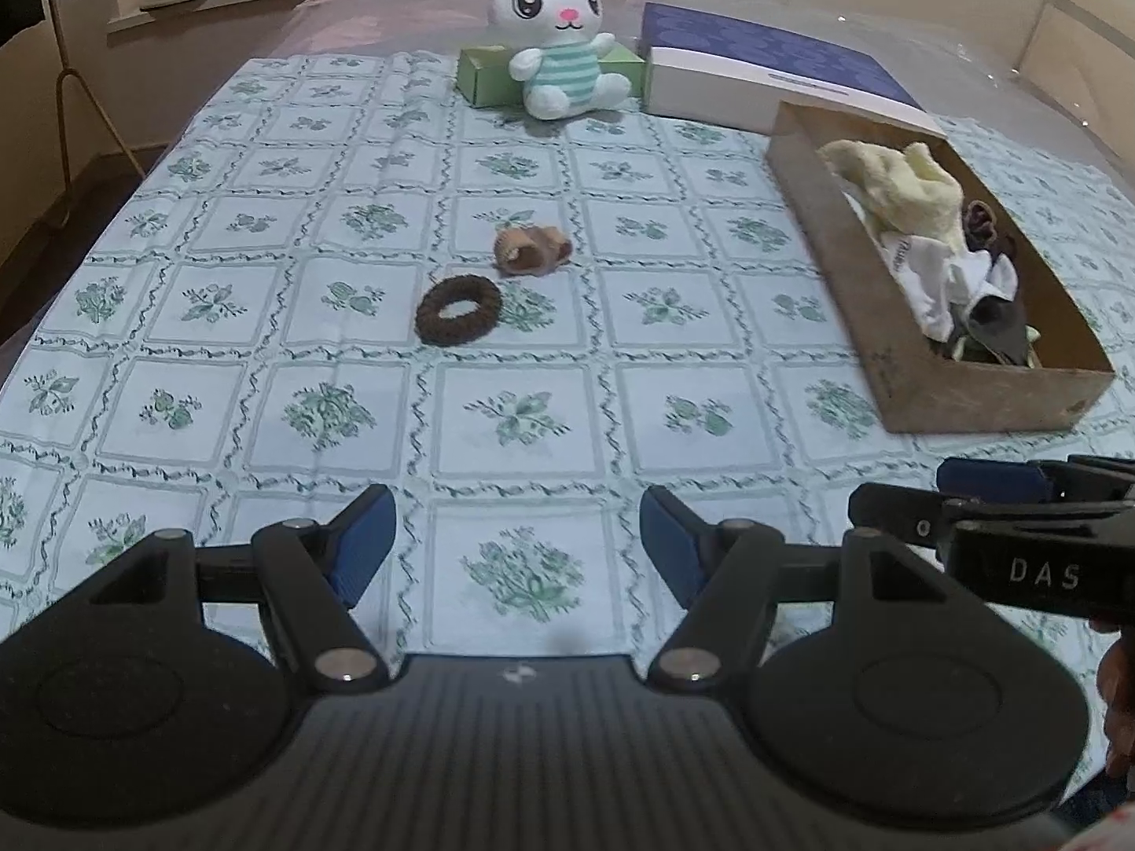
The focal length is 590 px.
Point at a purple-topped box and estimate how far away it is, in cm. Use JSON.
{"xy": [771, 60], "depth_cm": 57.2}
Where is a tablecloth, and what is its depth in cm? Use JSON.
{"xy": [299, 359], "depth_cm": 32.2}
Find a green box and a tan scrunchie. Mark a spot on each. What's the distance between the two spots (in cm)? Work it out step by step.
Green box: pixel (484, 76), depth ≈ 53.6 cm
Tan scrunchie: pixel (533, 247), depth ≈ 37.0 cm
Offset in the image plane ≈ 21.2 cm
Depth offset = 53.6 - 37.0 = 16.6 cm
Total distance = √(offset in the image plane² + depth offset²) = √(21.2² + 16.6²) = 26.9 cm
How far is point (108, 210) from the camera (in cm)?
126.0
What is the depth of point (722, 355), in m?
0.342
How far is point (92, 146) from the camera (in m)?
1.273
